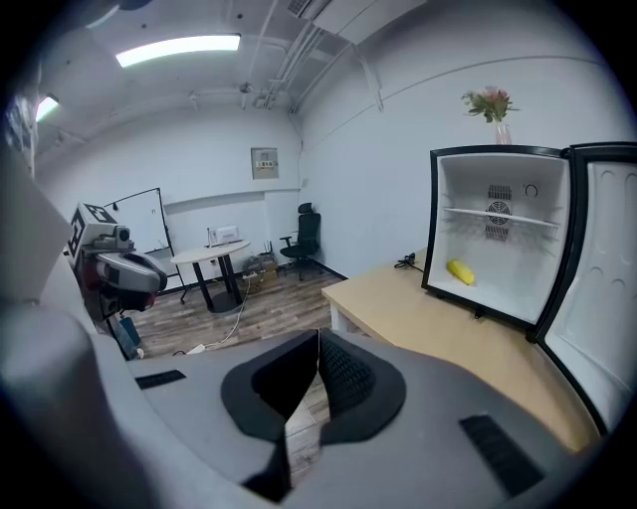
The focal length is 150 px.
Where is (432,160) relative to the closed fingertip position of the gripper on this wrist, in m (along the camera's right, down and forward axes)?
(0.354, -0.342, 0.243)

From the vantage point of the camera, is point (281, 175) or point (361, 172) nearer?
point (361, 172)

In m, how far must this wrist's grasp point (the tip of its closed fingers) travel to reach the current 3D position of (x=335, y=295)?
0.452

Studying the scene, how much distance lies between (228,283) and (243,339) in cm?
109.6

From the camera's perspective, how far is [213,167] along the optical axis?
76.41 inches

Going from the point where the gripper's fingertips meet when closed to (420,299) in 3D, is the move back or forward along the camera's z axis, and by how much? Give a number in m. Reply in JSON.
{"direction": "forward", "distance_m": 0.348}

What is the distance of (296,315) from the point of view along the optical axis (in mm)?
1568

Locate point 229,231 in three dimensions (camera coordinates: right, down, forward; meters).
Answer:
(-1.164, -0.313, 1.788)

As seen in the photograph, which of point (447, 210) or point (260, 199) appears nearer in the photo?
point (447, 210)

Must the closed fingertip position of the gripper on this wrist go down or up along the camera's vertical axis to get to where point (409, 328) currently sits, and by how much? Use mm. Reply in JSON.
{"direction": "down", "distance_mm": 145}

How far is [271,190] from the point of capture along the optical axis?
8.349 feet

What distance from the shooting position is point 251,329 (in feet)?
4.448

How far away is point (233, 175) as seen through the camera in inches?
84.31

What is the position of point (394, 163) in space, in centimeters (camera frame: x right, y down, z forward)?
(69.1, -83.4, 116.2)

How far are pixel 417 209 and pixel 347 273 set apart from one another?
130.5 centimetres

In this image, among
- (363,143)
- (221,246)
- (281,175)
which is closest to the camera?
(363,143)

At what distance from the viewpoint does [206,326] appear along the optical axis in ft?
4.429

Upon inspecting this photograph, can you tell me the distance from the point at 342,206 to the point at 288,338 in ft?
6.570

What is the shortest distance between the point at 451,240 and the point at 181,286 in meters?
3.355

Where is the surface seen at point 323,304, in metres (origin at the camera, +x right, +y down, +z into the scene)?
(0.063, 0.589, 1.729)

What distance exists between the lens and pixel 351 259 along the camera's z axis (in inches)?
79.06

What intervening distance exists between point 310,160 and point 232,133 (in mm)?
1435

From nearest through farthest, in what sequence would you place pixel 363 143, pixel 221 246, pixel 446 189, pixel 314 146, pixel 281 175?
pixel 446 189
pixel 363 143
pixel 221 246
pixel 314 146
pixel 281 175

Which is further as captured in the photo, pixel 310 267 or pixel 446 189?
pixel 310 267

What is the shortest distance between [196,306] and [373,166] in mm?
2818

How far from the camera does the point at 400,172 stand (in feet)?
3.735

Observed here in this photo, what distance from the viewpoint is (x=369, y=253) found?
1689 mm
